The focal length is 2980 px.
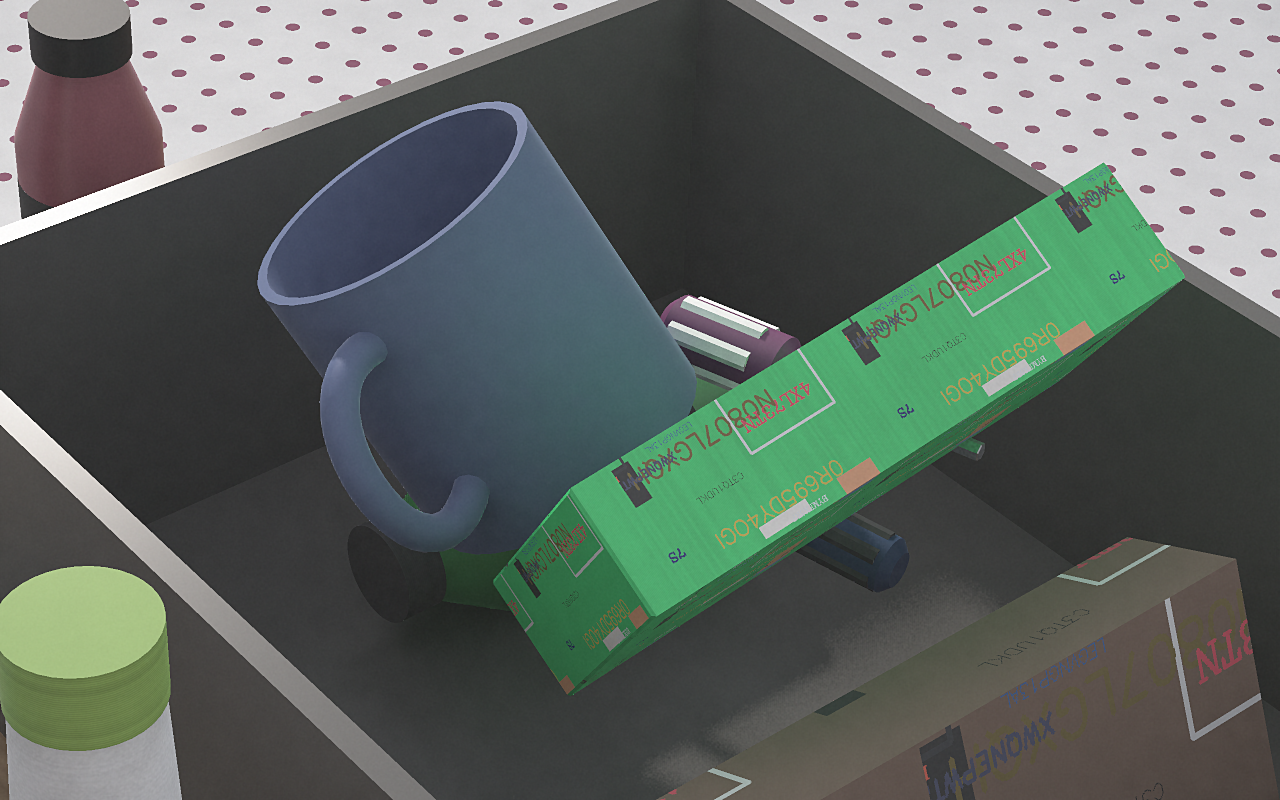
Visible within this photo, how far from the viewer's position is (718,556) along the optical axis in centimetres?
69.0

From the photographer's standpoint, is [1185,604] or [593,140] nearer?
[1185,604]

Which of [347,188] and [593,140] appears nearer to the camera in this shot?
[347,188]

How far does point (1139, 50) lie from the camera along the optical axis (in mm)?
2847

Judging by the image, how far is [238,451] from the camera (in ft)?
2.993

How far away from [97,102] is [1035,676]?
0.341 metres

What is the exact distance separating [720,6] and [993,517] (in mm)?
182

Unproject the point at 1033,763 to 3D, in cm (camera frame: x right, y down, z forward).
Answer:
(9.6, 8.8, 72.4)

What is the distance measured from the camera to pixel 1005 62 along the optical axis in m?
2.818

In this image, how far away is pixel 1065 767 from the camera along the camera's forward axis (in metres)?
0.731

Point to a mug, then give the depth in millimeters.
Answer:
(470,332), 756 millimeters

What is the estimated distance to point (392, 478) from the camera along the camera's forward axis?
925 millimetres

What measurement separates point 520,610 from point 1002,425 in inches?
8.44

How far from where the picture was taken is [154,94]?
2.706m

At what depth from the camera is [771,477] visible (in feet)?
2.295

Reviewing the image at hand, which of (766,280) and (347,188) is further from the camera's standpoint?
(766,280)

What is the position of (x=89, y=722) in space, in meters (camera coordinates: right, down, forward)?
(-0.095, 0.056, 0.517)

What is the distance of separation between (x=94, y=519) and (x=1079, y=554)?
320mm
